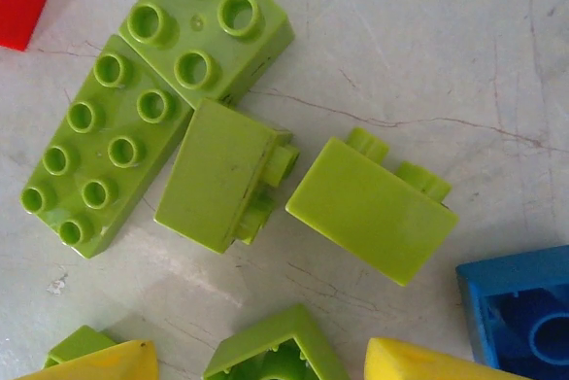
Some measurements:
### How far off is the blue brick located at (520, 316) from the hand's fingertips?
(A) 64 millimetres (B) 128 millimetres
A

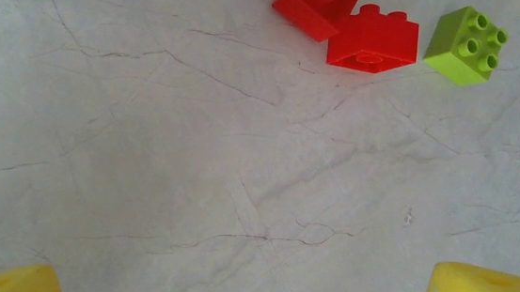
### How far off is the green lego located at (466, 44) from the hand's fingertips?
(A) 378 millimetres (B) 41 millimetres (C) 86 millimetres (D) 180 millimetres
D

